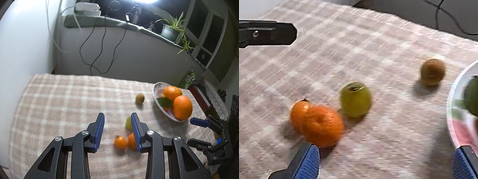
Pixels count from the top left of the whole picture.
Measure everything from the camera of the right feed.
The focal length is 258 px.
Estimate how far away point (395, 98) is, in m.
0.27
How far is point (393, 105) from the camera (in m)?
0.26
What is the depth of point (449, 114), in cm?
20.6
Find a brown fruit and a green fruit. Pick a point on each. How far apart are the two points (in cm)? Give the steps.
Brown fruit: pixel (433, 71), depth ≈ 26.6 cm
Green fruit: pixel (355, 99), depth ≈ 24.2 cm
Offset across the image ≈ 8.2 cm
Depth offset = 26.6 - 24.2 = 2.4 cm
Straight-line distance = √(offset across the image² + depth offset²) = √(8.2² + 2.4²) = 8.5 cm
